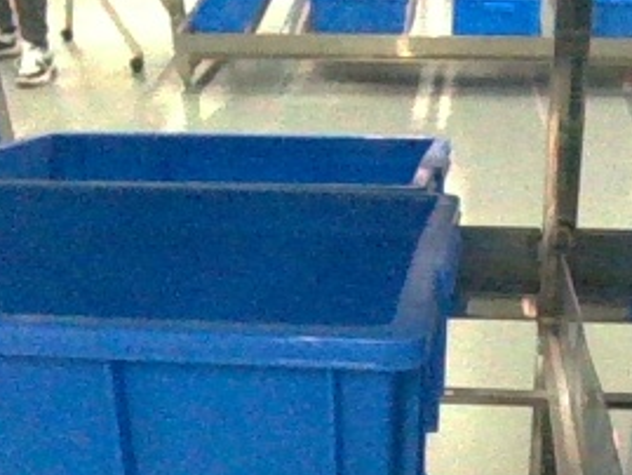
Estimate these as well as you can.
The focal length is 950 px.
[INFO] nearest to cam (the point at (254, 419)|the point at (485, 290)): The point at (254, 419)
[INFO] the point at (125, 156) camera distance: 1134 millimetres
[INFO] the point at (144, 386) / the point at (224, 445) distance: 45 millimetres
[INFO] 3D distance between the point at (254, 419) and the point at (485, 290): 692 millimetres
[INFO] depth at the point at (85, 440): 463 millimetres
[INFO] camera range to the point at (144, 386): 450 millimetres
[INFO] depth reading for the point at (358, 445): 436 millimetres
